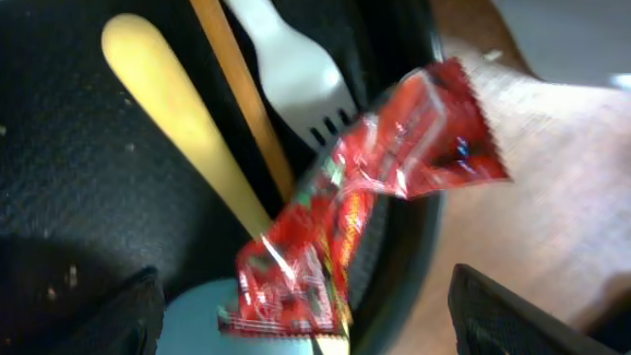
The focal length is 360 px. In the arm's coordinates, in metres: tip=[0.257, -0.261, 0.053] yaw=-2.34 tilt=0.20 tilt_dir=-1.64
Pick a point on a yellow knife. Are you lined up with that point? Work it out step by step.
Yellow knife: at (177, 115)
Where the gripper would land: (299, 255)
Gap right in the picture ≈ -0.040 m
Gap up in the picture ≈ 0.037 m
Picture right, in the arm's axes = (cos(yaw), sin(yaw)) = (cos(-2.34), sin(-2.34)) = (-0.696, -0.718)
Picture up, in the arm's axes = (-sin(yaw), cos(yaw)) = (0.718, -0.696)
Move = gap right * picture right + gap up * picture up = -0.040 * (-0.696, -0.718) + 0.037 * (0.718, -0.696) = (0.054, 0.003) m
Target = tip + move = (0.257, -0.261) + (0.054, 0.003) = (0.311, -0.258) m
Distance to move = sqrt(0.054^2 + 0.003^2) = 0.054 m
Lined up (within 0.02 m)? 0.054 >= 0.02, so no
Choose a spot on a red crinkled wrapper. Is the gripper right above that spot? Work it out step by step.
Red crinkled wrapper: at (368, 191)
Where the gripper would land: (299, 255)
Gap right in the picture ≈ 0.024 m
Gap up in the picture ≈ 0.015 m
Picture right, in the arm's axes = (cos(yaw), sin(yaw)) = (cos(-2.34), sin(-2.34)) = (-0.696, -0.718)
Picture up, in the arm's axes = (-sin(yaw), cos(yaw)) = (0.718, -0.696)
Move = gap right * picture right + gap up * picture up = 0.024 * (-0.696, -0.718) + 0.015 * (0.718, -0.696) = (-0.006, -0.028) m
Target = tip + move = (0.257, -0.261) + (-0.006, -0.028) = (0.251, -0.289) m
Distance to move = sqrt((-0.006)^2 + (-0.028)^2) = 0.029 m
Lined up (within 0.02 m)? 0.029 >= 0.02, so no
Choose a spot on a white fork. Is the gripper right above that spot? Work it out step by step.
White fork: at (286, 60)
Where the gripper would land: (299, 255)
Gap right in the picture ≈ -0.001 m
Gap up in the picture ≈ 0.056 m
Picture right, in the arm's axes = (cos(yaw), sin(yaw)) = (cos(-2.34), sin(-2.34)) = (-0.696, -0.718)
Picture up, in the arm's axes = (-sin(yaw), cos(yaw)) = (0.718, -0.696)
Move = gap right * picture right + gap up * picture up = -0.001 * (-0.696, -0.718) + 0.056 * (0.718, -0.696) = (0.041, -0.038) m
Target = tip + move = (0.257, -0.261) + (0.041, -0.038) = (0.298, -0.299) m
Distance to move = sqrt(0.041^2 + (-0.038)^2) = 0.056 m
Lined up (within 0.02 m)? 0.056 >= 0.02, so no
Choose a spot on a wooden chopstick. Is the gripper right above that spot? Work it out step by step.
Wooden chopstick: at (231, 82)
Where the gripper would land: (299, 255)
Gap right in the picture ≈ -0.020 m
Gap up in the picture ≈ 0.048 m
Picture right, in the arm's axes = (cos(yaw), sin(yaw)) = (cos(-2.34), sin(-2.34)) = (-0.696, -0.718)
Picture up, in the arm's axes = (-sin(yaw), cos(yaw)) = (0.718, -0.696)
Move = gap right * picture right + gap up * picture up = -0.020 * (-0.696, -0.718) + 0.048 * (0.718, -0.696) = (0.048, -0.019) m
Target = tip + move = (0.257, -0.261) + (0.048, -0.019) = (0.305, -0.280) m
Distance to move = sqrt(0.048^2 + (-0.019)^2) = 0.052 m
Lined up (within 0.02 m)? 0.052 >= 0.02, so no
